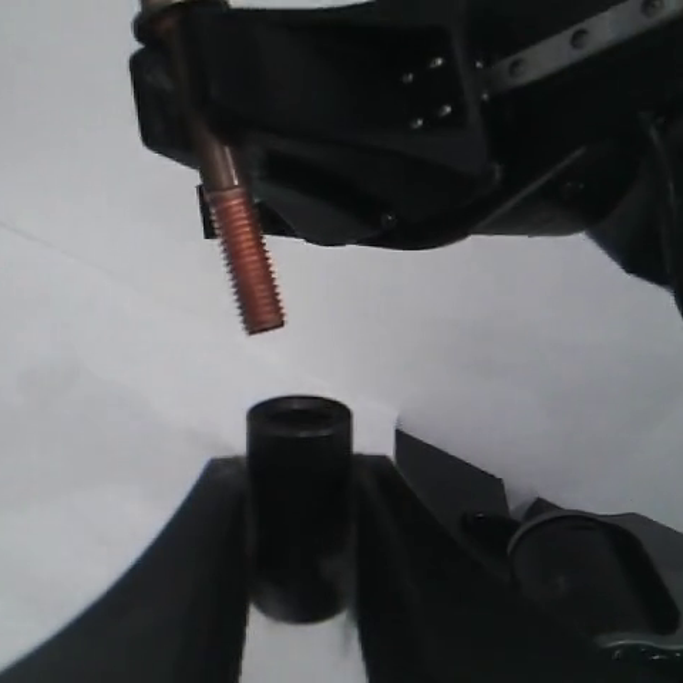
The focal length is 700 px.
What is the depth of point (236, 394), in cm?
63.0
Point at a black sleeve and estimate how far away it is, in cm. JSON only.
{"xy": [299, 527], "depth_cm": 10.5}
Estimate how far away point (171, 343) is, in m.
0.655
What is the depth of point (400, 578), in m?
0.079
